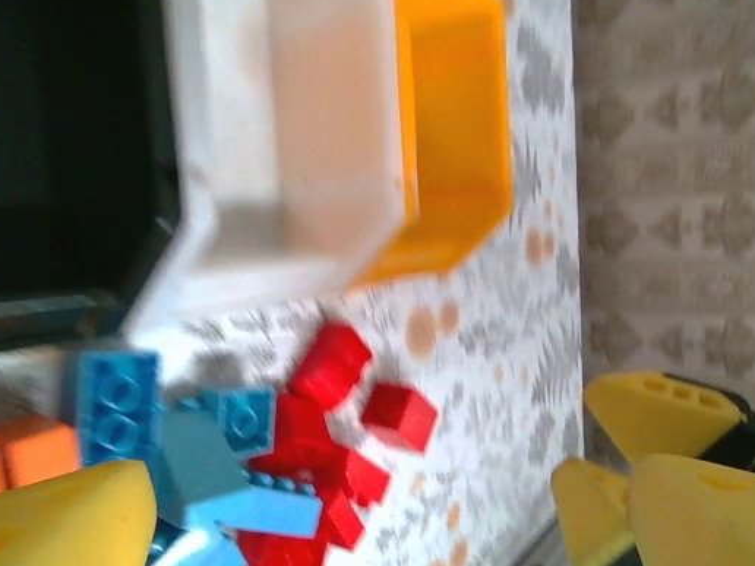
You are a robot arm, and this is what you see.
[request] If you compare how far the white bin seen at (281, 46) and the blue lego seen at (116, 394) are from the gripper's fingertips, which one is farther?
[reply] white bin
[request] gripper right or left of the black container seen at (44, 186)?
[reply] right
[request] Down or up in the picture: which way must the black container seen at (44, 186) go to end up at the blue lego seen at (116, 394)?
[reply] down
